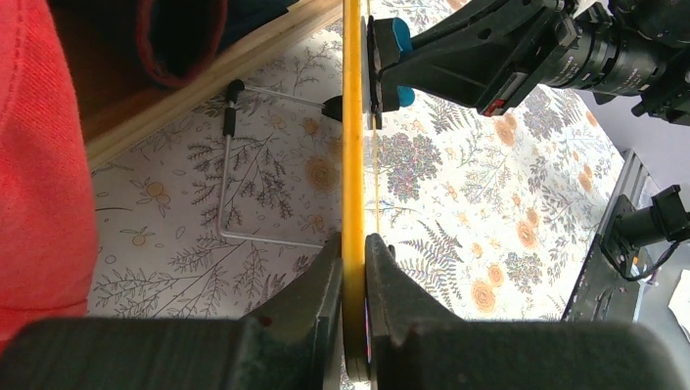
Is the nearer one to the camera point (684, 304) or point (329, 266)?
point (329, 266)

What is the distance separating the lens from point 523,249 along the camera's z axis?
1.848ft

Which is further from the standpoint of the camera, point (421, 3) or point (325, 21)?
point (421, 3)

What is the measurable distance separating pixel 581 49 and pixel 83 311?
353mm

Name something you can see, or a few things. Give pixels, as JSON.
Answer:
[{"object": "wire stand", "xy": [226, 171]}]

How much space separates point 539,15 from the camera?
0.250m

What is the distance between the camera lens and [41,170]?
10.2 centimetres

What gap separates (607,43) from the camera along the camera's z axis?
0.284m

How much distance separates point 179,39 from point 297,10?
0.295 m

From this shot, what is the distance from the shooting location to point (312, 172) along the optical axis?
16.44 inches

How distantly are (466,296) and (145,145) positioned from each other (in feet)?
1.176

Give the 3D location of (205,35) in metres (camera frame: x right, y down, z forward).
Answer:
(-0.056, -0.064, 0.170)

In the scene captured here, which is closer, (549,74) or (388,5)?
(549,74)

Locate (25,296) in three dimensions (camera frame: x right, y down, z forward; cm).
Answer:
(-12.2, 3.9, 16.5)

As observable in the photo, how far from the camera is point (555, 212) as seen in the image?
2.120 ft

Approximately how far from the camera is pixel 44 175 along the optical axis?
0.104 meters

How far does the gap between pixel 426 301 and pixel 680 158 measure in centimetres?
109.6

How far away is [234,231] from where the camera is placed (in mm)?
352
